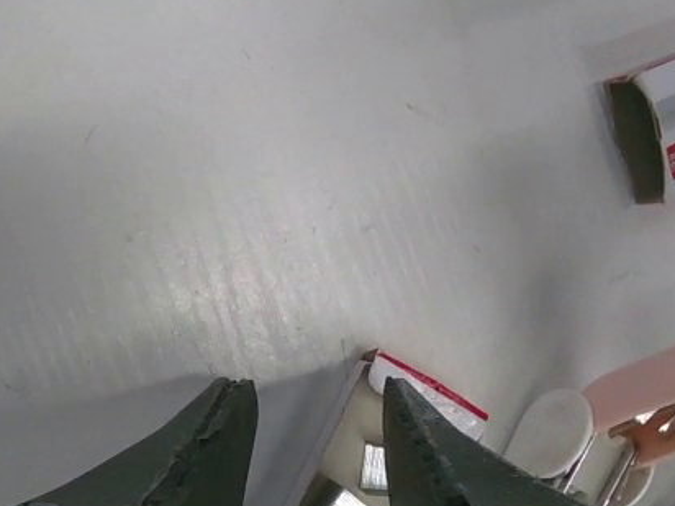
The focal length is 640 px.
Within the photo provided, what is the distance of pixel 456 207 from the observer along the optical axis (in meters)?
0.18

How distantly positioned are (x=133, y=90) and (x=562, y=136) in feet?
0.40

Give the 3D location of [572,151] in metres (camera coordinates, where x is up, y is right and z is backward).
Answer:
(0.030, 0.070, -0.198)

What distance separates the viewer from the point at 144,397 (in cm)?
14.6

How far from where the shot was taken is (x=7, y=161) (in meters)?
0.14

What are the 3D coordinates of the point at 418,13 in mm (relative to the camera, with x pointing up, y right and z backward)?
(64, 22, -181)

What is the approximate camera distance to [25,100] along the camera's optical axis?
14.2 cm

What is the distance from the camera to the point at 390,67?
0.18m

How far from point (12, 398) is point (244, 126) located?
0.08m

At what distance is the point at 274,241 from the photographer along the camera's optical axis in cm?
16.1

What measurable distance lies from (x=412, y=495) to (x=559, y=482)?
8.7 centimetres

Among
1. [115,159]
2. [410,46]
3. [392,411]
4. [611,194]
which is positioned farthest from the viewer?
[611,194]

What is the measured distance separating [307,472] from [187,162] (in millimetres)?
82

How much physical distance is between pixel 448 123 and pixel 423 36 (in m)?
0.02

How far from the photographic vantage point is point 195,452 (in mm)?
94

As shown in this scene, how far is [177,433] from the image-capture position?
10.3 cm

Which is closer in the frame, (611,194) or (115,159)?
(115,159)

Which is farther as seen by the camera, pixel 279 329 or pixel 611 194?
pixel 611 194

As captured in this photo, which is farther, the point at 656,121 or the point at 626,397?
the point at 656,121

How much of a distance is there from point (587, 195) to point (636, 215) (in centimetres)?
2.0

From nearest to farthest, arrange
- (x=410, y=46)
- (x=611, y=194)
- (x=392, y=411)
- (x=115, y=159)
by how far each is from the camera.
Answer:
(x=392, y=411), (x=115, y=159), (x=410, y=46), (x=611, y=194)

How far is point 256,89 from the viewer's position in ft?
0.53

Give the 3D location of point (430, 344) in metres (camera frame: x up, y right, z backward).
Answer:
(-0.025, 0.025, -0.175)
